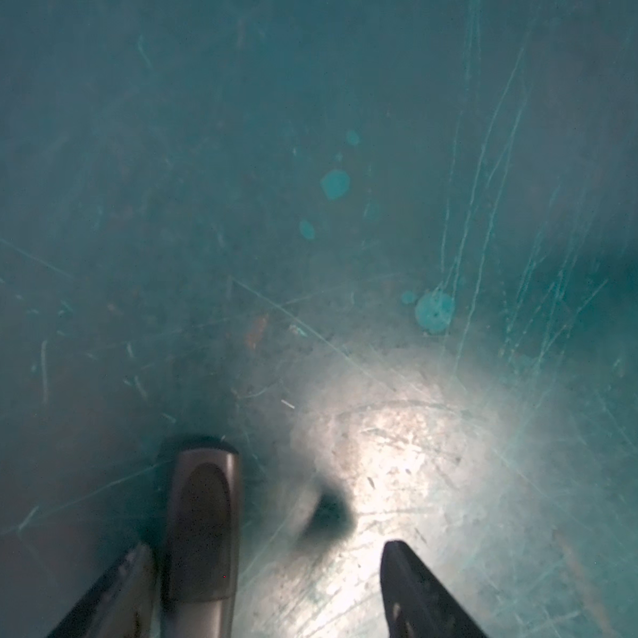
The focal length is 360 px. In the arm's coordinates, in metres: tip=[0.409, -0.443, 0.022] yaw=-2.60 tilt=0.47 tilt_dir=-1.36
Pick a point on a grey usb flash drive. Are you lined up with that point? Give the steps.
Grey usb flash drive: at (204, 530)
Going straight down, the gripper lands at: (270, 530)
Offset right in the picture ~ -0.018 m
Offset up in the picture ~ 0.004 m
Picture right, in the arm's axes = (cos(yaw), sin(yaw)) = (cos(-2.60), sin(-2.60)) = (-0.857, -0.516)
Picture up, in the arm's axes = (-sin(yaw), cos(yaw)) = (0.516, -0.857)
Move = offset right * picture right + offset up * picture up = -0.018 * (-0.857, -0.516) + 0.004 * (0.516, -0.857) = (0.017, 0.006) m
New position = tip + move = (0.409, -0.443) + (0.017, 0.006) = (0.426, -0.437) m
Length of the move = sqrt(0.017**2 + 0.006**2) = 0.018 m
Lined up (within 0.02 m)? 0.018 < 0.02, so yes
